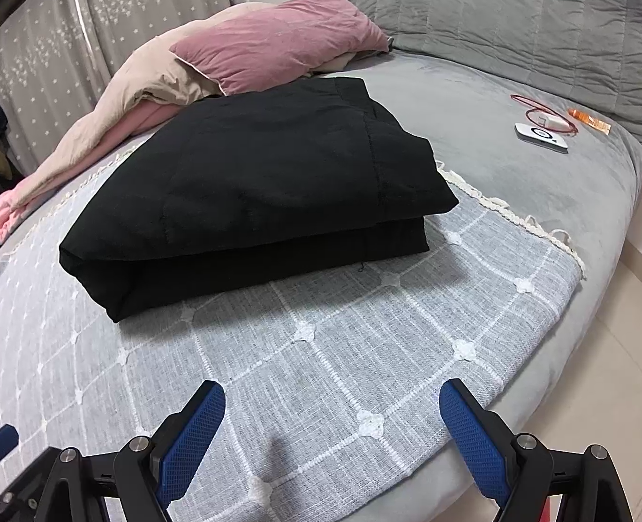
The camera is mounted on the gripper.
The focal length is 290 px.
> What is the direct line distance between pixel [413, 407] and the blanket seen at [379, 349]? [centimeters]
around 4.1 centimeters
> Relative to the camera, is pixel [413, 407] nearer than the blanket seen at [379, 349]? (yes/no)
yes
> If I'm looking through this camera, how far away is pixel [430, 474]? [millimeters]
around 113 millimeters
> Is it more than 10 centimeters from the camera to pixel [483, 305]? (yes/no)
yes
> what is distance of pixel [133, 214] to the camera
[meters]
around 0.156 meters
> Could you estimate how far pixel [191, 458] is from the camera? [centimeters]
around 7.1 centimeters
